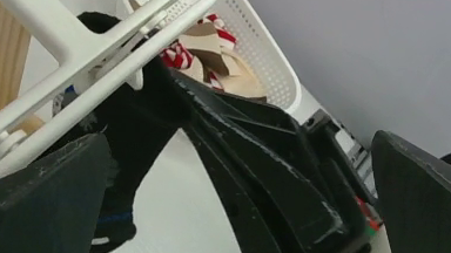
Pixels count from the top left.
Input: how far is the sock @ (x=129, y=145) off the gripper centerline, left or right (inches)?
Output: Just about 2.7 inches to the left.
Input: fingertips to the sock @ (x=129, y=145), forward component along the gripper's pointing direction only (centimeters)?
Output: 7.5 centimeters.
